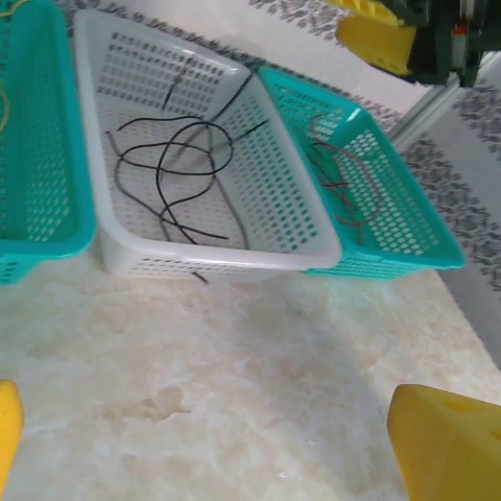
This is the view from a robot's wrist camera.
### Operator check: the teal basket at (7, 209) left or right of TCP?
left

### please estimate depth for the teal basket at (7, 209)
Roughly is fine.
39 centimetres

